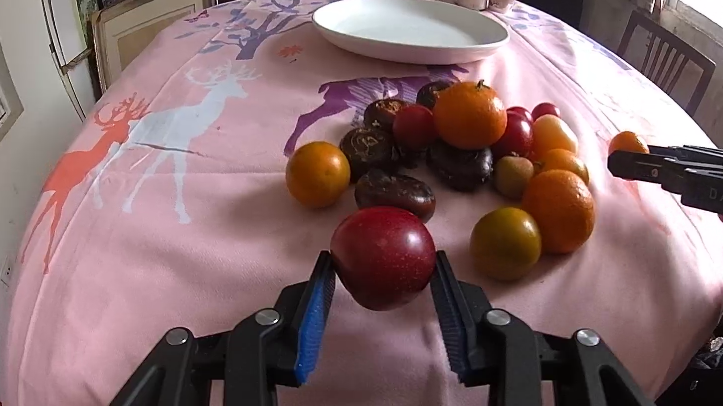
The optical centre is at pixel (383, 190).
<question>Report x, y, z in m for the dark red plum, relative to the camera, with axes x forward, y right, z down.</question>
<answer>(0.099, 0.000, 0.024)</answer>
